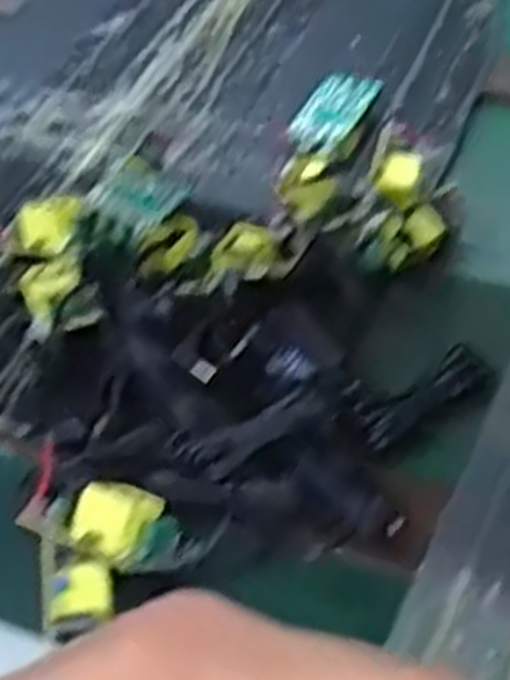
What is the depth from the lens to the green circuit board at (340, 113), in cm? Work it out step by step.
Edge pixels: (358, 75), (301, 152)
Physical size across the line of sight ≈ 5.8 cm
Size in pixels = sqrt((358 - 301)^2 + (152 - 75)^2) = 96 px
Focal length ≈ 1020 px
Distance = focal length * physical size / size in pixels = 1020 * 5.8 / 96 = 61.6 cm
